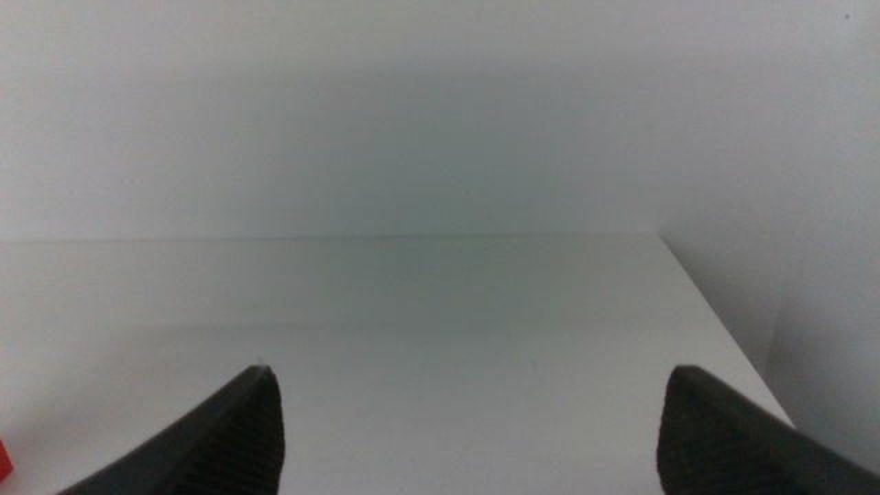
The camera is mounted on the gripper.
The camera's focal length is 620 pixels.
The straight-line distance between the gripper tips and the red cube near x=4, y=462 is 35.3 cm.
